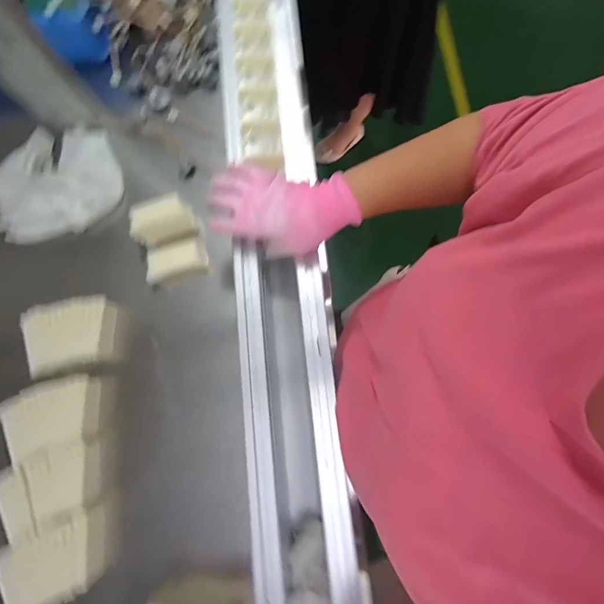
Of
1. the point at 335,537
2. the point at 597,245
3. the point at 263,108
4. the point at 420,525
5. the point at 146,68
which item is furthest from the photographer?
the point at 146,68

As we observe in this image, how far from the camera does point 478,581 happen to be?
0.20m

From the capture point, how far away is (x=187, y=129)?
1.987ft

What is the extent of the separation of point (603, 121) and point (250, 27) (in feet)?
1.55

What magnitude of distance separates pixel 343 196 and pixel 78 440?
474mm

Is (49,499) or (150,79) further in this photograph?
(150,79)

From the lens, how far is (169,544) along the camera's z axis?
2.037 ft

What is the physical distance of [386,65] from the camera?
118.1 centimetres

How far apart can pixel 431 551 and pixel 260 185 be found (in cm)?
34.7

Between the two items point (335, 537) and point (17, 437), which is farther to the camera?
point (17, 437)

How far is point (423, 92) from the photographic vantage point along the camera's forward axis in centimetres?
136.4

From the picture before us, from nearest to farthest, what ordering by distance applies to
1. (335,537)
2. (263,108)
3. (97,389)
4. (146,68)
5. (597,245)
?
(597,245) → (335,537) → (263,108) → (97,389) → (146,68)

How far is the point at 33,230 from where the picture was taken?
57.6 cm

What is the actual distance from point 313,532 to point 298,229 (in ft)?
1.20

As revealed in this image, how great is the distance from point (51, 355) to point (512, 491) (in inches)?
22.22

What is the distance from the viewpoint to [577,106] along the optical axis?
0.22 m

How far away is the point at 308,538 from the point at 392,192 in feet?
1.36

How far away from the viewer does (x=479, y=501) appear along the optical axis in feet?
0.67

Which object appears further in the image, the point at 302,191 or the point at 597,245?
the point at 302,191

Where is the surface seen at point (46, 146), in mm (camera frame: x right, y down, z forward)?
(-421, -260, 605)

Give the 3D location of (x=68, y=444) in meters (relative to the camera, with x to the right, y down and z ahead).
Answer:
(-0.310, 0.188, 0.505)

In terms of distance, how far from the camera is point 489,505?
0.20 meters

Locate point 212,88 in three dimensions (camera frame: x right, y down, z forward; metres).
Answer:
(-0.161, -0.390, 0.646)
